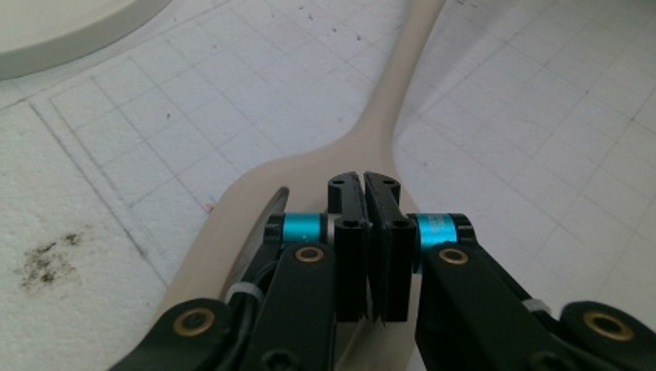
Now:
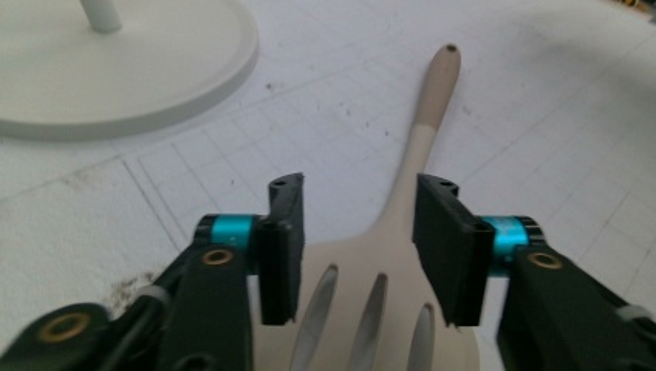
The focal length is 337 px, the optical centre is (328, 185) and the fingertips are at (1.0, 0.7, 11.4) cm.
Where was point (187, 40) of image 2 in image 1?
out of view
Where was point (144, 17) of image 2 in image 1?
out of view
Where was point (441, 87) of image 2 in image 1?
out of view
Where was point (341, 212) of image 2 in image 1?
[303, 138]
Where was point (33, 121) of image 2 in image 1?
out of view
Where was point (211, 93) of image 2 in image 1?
[133, 8]
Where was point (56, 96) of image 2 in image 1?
out of view
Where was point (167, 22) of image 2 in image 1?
out of view
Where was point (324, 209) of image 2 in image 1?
[282, 136]
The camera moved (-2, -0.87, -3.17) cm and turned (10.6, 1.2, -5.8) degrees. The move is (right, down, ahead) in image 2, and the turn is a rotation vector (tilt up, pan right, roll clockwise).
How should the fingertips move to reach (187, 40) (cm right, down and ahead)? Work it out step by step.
Same point in image 1: out of view, so can't triangulate
Depth by eye ≈ 24.3 cm
Right of the camera = (x − centre x) × depth / focal length = (187 − 328) × 24.3 / 337 = -10.2 cm
Down from the camera = (y − centre y) × depth / focal length = (40 − 185) × 24.3 / 337 = -10.5 cm
Offset = (right, down, depth) − fingertips = (-10.2, -10.5, 24.3) − (1.0, 0.7, 11.4) = (-11.2, -11.2, 12.9) cm
Between the fingers? no
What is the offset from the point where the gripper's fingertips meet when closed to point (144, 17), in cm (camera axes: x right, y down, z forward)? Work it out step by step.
Same point in image 1: out of view, so can't triangulate
Depth by eye ≈ 25.3 cm
Right of the camera ≈ -13.9 cm
Down from the camera ≈ -12.8 cm
Offset = (right, down, depth) − fingertips = (-13.9, -12.8, 25.3) − (1.0, 0.7, 11.4) = (-14.9, -13.5, 13.9) cm
Between the fingers? no
